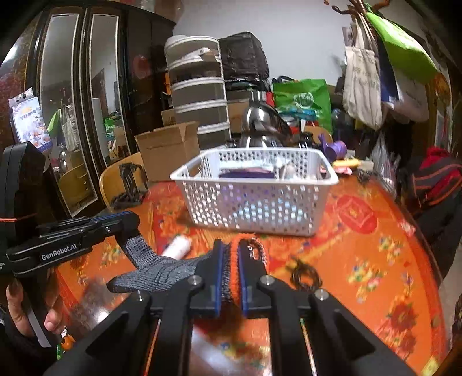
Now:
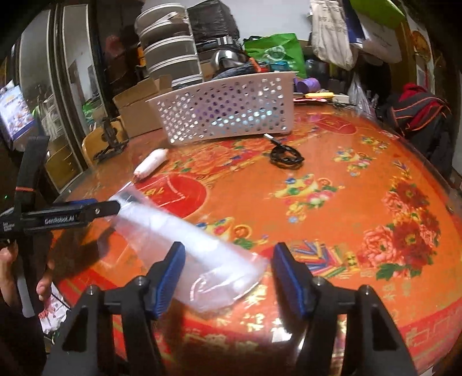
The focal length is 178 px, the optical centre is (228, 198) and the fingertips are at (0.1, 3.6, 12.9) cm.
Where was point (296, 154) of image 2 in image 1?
[315, 278]
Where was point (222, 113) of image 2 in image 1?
[250, 204]
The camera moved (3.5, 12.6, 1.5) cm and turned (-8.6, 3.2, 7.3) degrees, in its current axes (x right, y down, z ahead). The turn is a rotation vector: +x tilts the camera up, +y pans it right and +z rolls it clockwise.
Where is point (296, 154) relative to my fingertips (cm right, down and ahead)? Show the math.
In image 1: (315, 278)
Lens distortion: too large to triangulate
Estimated depth ≈ 22.9 cm
Right of the camera ≈ 9.4 cm
Down from the camera ≈ -6.2 cm
From the fingertips = (right, down, depth) - fingertips = (9.4, -6.2, 22.9) - (0.1, 3.6, 12.9) = (9.3, -9.8, 10.0) cm
Between the fingers? no
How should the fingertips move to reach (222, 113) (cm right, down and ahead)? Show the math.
In image 1: (250, 204)
Lens distortion: too large to triangulate
Estimated depth ≈ 29.6 cm
Right of the camera ≈ -1.1 cm
Down from the camera ≈ -15.4 cm
From the fingertips = (right, down, depth) - fingertips = (-1.1, -15.4, 29.6) - (0.1, 3.6, 12.9) = (-1.2, -19.0, 16.7) cm
Between the fingers? no
